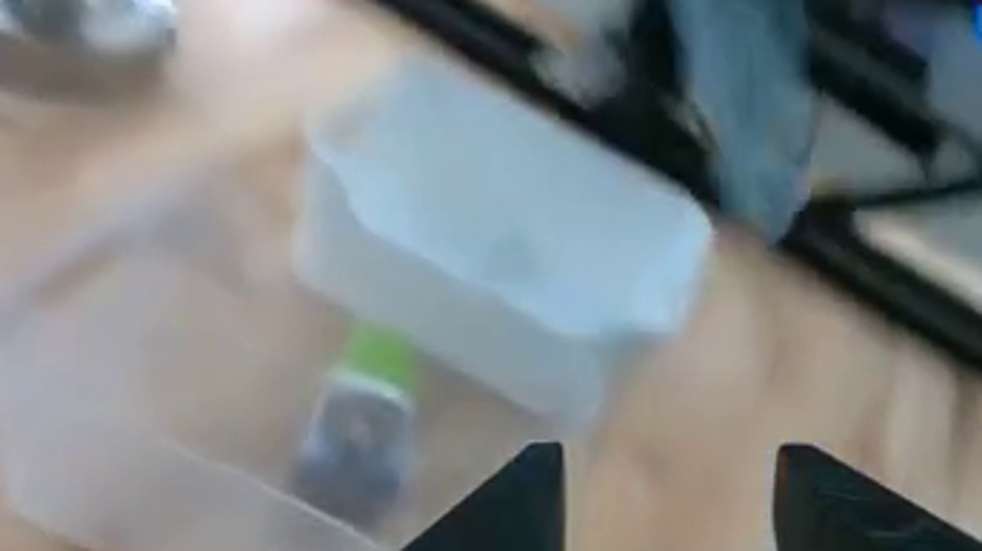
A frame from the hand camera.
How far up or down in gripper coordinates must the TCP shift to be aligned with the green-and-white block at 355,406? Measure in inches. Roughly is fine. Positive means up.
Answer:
-4
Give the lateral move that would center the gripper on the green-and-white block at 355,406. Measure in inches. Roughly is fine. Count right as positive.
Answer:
-4
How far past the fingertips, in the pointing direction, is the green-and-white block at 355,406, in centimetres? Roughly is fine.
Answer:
22
